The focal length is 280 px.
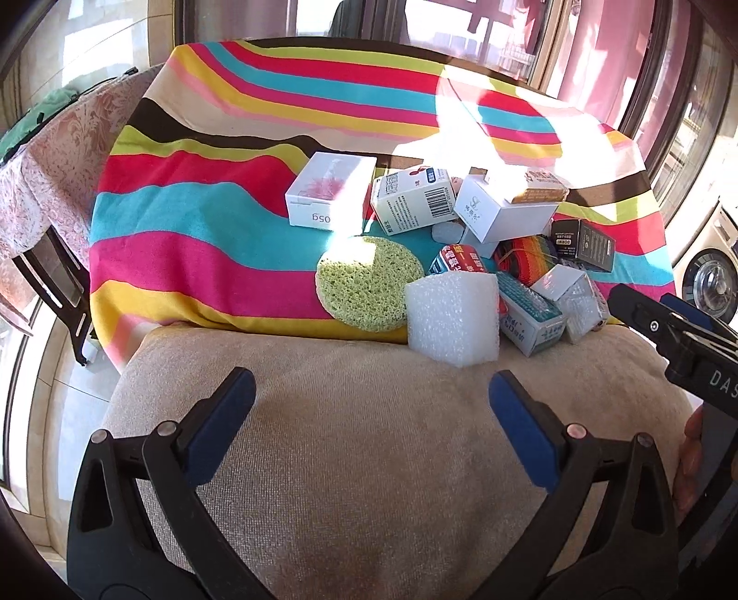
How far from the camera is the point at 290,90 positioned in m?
0.383

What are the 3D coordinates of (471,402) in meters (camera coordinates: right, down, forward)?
(0.046, 0.053, 0.119)

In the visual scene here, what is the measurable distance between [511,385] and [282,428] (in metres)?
0.090

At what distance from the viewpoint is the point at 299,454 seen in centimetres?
9.1

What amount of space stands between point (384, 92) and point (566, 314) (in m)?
0.484

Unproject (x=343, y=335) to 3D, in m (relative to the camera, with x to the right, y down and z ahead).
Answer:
(-0.019, 0.031, 0.186)

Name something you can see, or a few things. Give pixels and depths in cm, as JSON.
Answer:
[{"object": "white carton", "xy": [505, 215], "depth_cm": 17.6}, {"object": "round green sponge", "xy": [367, 281], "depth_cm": 19.1}, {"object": "pink-and-white box", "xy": [330, 189], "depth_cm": 22.2}, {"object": "beige cushion", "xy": [369, 462], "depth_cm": 9.1}, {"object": "white foam block", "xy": [453, 318], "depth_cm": 13.2}, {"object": "striped cloth", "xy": [193, 222], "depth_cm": 16.7}]

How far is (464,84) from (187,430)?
67.4cm

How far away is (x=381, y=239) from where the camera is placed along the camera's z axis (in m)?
0.217

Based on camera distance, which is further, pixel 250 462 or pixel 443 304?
pixel 443 304

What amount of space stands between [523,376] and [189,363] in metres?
0.187

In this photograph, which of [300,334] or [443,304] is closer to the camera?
[443,304]

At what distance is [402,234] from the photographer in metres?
0.246

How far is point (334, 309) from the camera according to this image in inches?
6.93

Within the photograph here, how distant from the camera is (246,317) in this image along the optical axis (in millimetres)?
180

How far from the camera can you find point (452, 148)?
0.401 meters

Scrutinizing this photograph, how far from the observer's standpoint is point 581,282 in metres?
0.152
